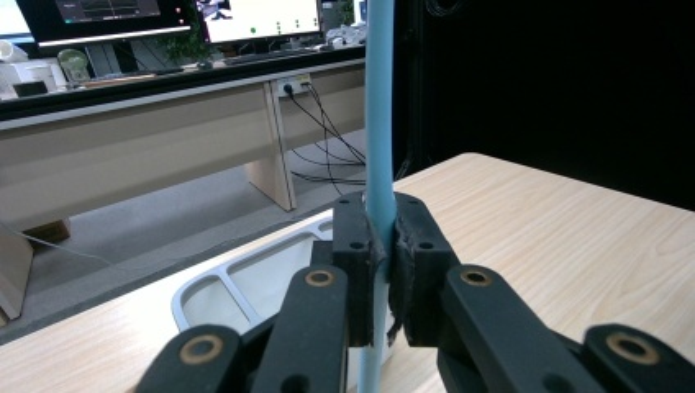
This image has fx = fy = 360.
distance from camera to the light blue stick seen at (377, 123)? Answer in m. 0.09 m from the camera.
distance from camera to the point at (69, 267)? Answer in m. 1.54 m from the camera.
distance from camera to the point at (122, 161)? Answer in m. 1.30 m from the camera.
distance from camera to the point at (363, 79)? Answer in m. 1.82 m from the camera.
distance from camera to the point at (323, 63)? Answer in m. 1.34 m from the camera.
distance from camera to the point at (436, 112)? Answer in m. 1.46 m from the camera.
